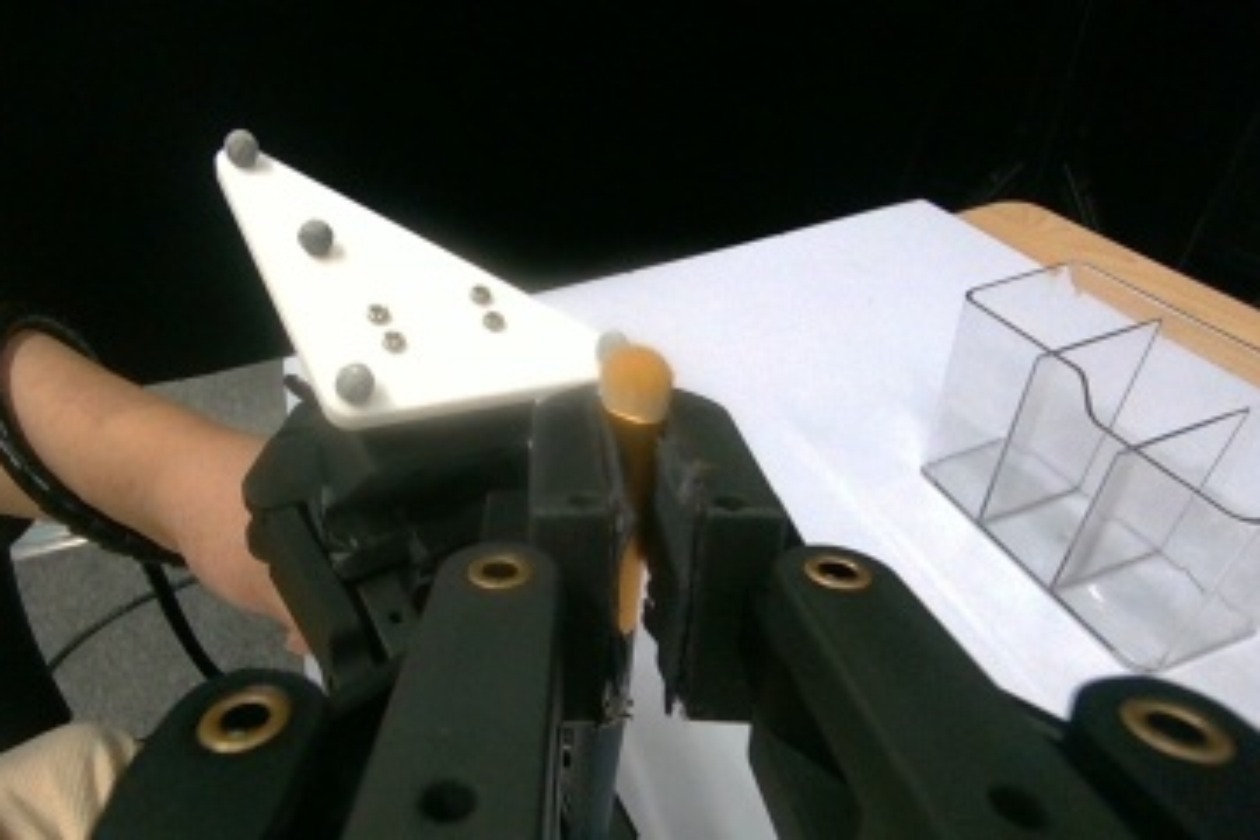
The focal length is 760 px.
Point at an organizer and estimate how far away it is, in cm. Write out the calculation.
Pixel: (1107, 453)
Opposite edges: (1053, 592), (1190, 320)
Size in the image = √((1190 - 1053)² + (592 - 320)²) = 305 px
True size ≈ 11.7 cm
Depth = focal length × true size / size in the image = 760 × 11.7 / 305 = 29.2 cm
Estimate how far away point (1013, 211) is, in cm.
60.8
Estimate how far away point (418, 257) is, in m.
0.160
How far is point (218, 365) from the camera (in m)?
1.380
